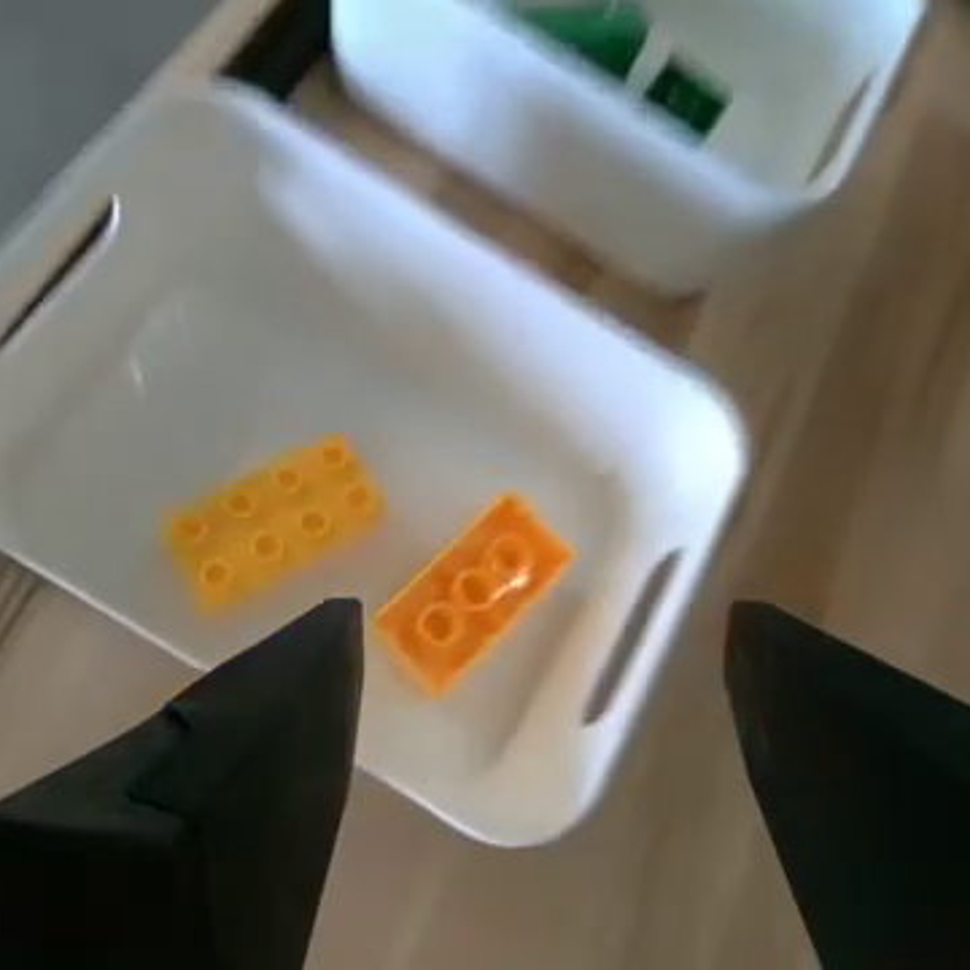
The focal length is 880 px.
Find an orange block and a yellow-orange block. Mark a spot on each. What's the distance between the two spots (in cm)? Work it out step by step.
Orange block: at (489, 577), depth ≈ 27.4 cm
Yellow-orange block: at (254, 529), depth ≈ 26.4 cm
Gap in the image plane ≈ 7.3 cm
Depth gap = 27.4 - 26.4 = 1.0 cm
Distance = sqrt(gap in the image plane^2 + depth gap^2) = sqrt(7.3^2 + 1.0^2) = 7.4 cm
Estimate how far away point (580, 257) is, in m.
0.343
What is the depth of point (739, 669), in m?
0.103
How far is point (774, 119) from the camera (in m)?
0.386
